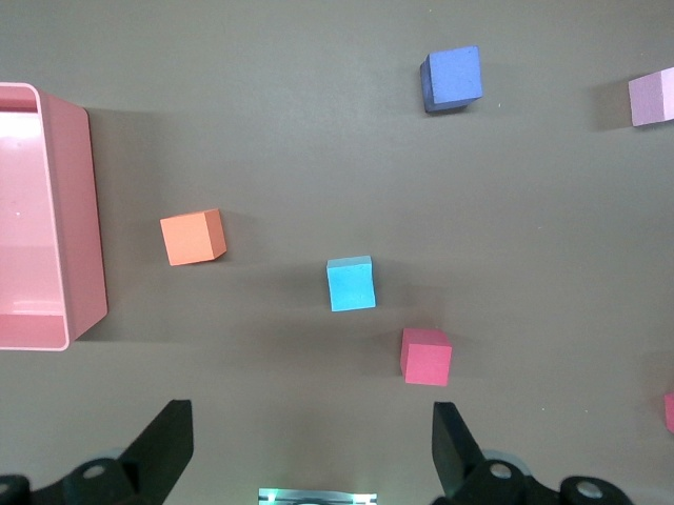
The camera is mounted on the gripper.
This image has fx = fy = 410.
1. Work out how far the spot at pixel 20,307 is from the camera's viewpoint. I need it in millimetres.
Approx. 612 millimetres.
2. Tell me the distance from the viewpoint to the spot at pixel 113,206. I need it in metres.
Approx. 0.583 metres.
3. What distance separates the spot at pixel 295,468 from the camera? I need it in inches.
Approx. 26.1 inches.
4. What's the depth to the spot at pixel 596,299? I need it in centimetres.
Approx. 59.8 centimetres.
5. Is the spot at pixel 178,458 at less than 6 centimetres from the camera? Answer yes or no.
No.
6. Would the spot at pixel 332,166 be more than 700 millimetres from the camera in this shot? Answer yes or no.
No.
